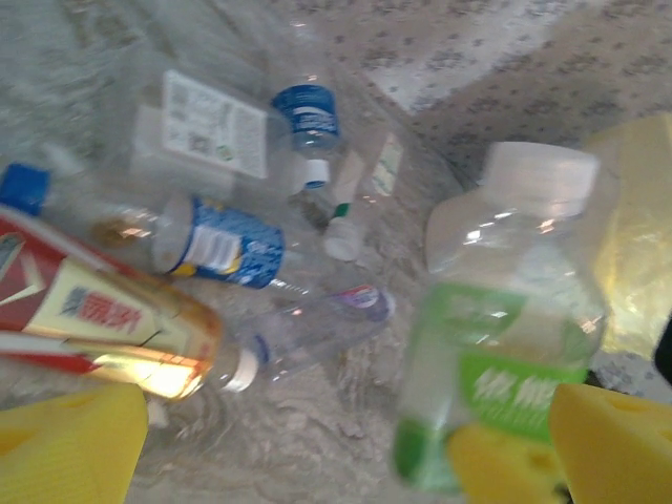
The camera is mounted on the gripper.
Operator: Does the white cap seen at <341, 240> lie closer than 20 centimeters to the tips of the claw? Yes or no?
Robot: No.
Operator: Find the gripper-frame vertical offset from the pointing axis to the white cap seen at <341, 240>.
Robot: Down 9.4 centimeters.
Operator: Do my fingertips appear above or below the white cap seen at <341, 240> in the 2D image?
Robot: Below.
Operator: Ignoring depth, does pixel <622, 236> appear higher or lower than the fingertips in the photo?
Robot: Higher.
